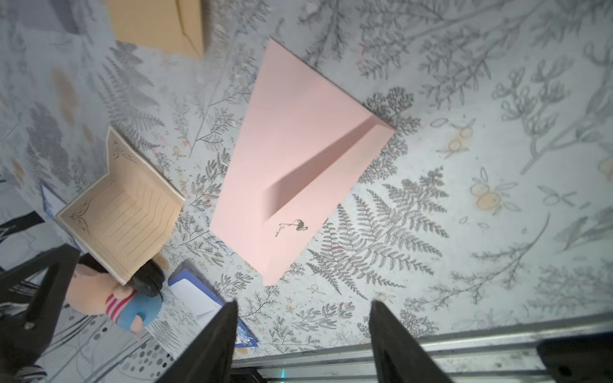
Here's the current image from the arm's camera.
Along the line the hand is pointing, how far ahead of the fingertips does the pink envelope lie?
0.117 metres

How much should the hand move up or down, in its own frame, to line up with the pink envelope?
0.028 metres up

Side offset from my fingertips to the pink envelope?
0.006 metres to the left

